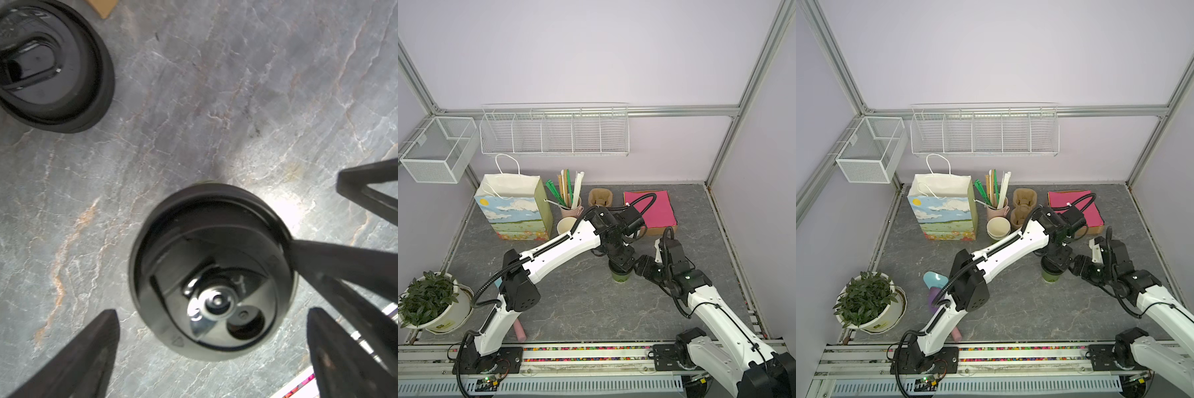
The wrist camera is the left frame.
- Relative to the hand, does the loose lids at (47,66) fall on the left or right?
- left
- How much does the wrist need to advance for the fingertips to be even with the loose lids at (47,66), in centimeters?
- 12.5 cm
